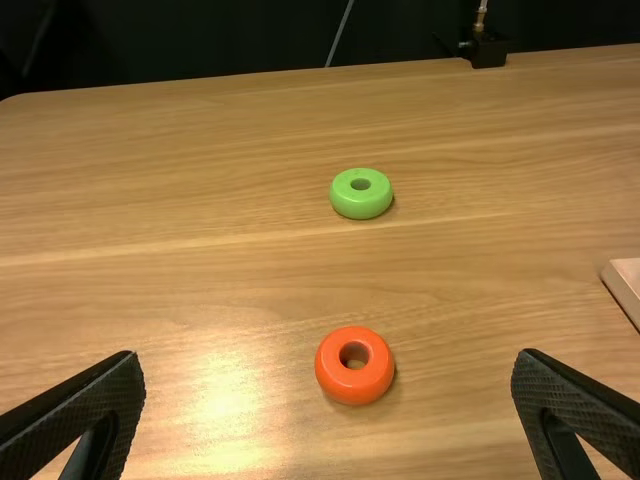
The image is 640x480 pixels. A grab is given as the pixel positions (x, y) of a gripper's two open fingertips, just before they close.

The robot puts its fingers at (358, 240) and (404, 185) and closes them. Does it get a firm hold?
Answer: No

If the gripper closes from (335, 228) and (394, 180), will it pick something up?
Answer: Yes

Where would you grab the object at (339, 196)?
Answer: [[317, 199], [404, 200]]

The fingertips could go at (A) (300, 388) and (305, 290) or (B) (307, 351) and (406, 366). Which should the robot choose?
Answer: B

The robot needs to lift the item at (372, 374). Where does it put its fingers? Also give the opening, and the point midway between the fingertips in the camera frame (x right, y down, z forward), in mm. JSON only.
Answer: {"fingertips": [[297, 369], [411, 374]], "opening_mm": 64, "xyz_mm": [17, 75, 218]}

